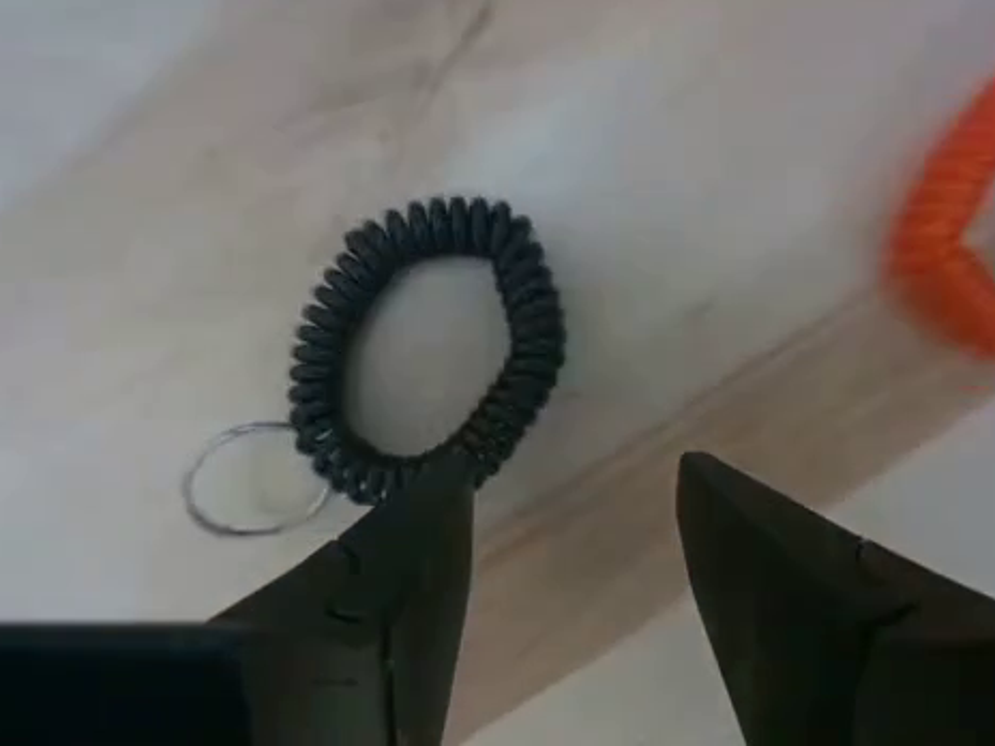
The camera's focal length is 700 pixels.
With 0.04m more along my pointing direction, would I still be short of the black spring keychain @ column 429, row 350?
no
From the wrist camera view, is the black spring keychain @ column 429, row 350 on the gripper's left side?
yes
